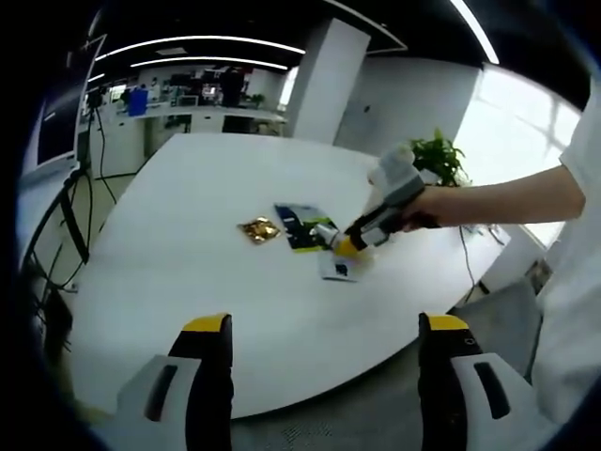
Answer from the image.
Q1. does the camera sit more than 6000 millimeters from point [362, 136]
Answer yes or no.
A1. no

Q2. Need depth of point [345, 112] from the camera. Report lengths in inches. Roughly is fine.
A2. approx. 128 inches

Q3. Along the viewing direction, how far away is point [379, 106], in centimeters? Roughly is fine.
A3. approx. 267 centimeters

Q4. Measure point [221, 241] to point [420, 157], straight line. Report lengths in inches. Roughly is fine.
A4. approx. 42 inches

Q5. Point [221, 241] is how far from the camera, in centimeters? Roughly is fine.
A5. approx. 30 centimeters

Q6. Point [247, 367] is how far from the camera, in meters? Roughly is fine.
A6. approx. 0.16 meters

